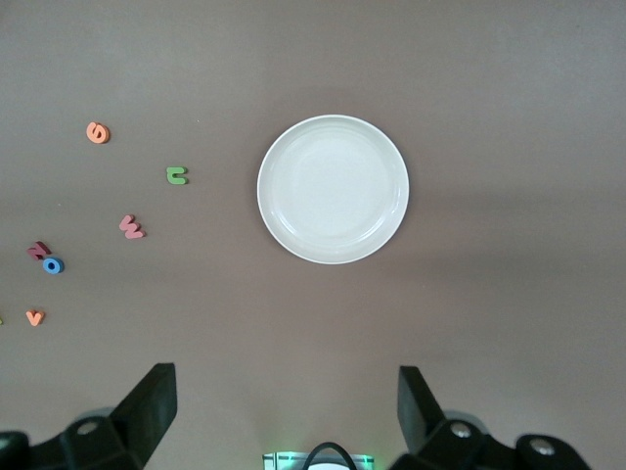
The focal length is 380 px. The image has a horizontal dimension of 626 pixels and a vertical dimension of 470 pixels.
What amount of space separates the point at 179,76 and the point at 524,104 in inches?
17.36

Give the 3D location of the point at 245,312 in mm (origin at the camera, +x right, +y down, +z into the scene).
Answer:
(-107, 117, 583)

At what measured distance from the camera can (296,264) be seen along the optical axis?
555 mm

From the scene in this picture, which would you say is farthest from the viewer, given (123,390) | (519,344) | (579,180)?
(123,390)

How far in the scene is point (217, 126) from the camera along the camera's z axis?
1.634ft

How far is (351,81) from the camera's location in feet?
1.56

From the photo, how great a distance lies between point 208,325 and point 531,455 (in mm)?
553

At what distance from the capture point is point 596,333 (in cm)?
57.5

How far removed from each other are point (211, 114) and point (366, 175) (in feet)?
0.72

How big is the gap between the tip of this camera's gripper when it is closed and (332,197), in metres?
0.38

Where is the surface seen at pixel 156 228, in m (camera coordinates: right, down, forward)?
(-0.230, -0.011, 0.545)

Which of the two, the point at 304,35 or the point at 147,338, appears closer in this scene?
the point at 304,35

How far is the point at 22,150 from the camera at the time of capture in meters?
0.52

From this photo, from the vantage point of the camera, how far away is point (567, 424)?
629 millimetres

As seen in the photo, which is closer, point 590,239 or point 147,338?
point 590,239

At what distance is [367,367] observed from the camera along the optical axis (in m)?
0.61

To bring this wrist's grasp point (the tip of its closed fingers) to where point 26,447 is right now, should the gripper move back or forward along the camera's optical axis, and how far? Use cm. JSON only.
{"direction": "back", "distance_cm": 5.0}

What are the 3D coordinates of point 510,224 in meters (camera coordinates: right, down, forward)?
(0.272, -0.016, 0.526)

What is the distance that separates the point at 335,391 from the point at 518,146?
460 millimetres

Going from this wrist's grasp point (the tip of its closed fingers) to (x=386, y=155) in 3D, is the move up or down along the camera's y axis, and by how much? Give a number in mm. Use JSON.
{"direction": "up", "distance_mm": 164}

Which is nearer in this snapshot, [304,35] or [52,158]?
[304,35]

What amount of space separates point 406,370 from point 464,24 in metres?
0.46

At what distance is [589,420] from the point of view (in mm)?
625

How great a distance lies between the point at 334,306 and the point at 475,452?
1.580 feet

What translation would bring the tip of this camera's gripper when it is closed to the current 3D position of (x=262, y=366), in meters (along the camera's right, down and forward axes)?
(-0.075, 0.151, 0.449)

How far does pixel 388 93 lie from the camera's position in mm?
478

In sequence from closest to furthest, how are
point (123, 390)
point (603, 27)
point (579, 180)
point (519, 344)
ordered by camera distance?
point (603, 27) < point (579, 180) < point (519, 344) < point (123, 390)
